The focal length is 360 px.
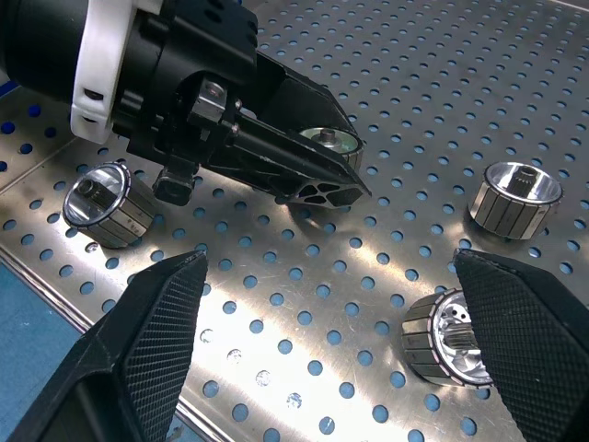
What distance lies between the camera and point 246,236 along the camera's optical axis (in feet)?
0.64

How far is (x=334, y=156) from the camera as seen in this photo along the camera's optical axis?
16.1 centimetres

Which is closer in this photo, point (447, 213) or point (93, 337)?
point (93, 337)

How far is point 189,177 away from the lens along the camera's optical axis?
14.6 cm

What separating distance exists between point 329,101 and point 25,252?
6.86 inches

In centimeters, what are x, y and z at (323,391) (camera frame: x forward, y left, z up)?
(15.8, -1.5, -7.5)

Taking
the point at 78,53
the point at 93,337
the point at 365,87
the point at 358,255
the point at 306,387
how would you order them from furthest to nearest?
the point at 365,87 → the point at 358,255 → the point at 306,387 → the point at 78,53 → the point at 93,337

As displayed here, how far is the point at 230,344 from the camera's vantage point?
16.7 cm

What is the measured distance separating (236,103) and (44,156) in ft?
0.49

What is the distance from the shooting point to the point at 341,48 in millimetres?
288

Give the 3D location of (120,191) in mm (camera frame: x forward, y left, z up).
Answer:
(174, 82, 14)

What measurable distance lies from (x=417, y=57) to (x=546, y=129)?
4.25 inches

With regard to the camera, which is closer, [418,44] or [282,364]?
[282,364]

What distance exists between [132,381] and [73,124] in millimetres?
101

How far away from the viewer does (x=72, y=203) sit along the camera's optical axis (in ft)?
0.57

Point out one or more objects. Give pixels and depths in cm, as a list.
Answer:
- roller (451, 336): 14.7 cm

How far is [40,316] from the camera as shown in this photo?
0.553 ft

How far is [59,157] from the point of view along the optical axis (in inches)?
8.61
